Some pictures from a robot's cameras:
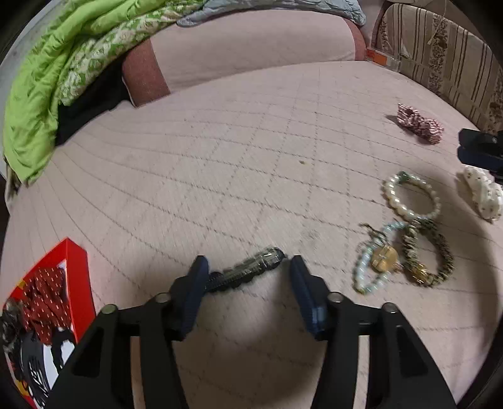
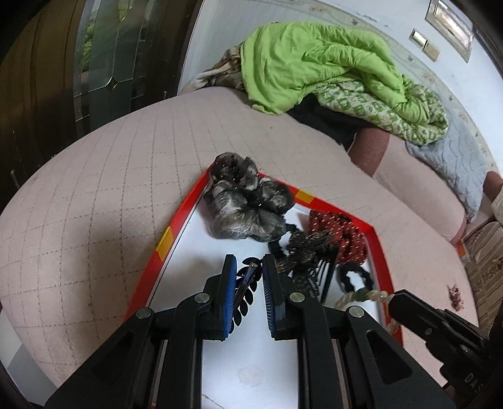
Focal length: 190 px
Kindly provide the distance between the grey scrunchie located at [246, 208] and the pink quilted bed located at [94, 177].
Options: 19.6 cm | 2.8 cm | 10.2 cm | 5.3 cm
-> 19.6 cm
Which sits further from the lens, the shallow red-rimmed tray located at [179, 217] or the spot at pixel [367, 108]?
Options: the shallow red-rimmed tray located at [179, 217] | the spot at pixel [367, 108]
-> the spot at pixel [367, 108]
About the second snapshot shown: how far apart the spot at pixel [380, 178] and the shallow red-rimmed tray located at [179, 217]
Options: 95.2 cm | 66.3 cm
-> 66.3 cm
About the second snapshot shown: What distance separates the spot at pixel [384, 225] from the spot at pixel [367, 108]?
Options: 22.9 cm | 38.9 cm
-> 38.9 cm
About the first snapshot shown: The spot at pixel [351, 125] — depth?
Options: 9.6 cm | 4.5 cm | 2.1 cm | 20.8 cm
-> 20.8 cm
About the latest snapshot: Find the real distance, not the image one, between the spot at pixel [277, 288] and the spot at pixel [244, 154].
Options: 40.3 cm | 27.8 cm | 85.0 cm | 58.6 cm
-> 27.8 cm
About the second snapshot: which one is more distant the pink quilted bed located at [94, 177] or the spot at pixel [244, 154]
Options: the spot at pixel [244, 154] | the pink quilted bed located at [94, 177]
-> the spot at pixel [244, 154]
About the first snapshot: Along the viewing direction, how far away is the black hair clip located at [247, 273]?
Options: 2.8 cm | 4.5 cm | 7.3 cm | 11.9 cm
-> 11.9 cm
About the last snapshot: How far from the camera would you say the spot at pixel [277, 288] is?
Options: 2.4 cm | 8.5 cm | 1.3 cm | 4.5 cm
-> 8.5 cm
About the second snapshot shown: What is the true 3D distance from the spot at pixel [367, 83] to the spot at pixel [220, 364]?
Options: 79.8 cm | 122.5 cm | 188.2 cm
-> 79.8 cm
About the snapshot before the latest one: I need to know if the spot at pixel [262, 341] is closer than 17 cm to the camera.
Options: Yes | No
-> Yes
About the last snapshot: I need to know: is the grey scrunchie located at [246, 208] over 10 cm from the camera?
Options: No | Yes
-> Yes
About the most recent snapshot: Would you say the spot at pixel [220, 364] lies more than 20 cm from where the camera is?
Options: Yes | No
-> No
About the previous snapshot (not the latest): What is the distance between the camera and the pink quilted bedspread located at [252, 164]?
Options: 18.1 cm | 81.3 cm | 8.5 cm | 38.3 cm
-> 18.1 cm
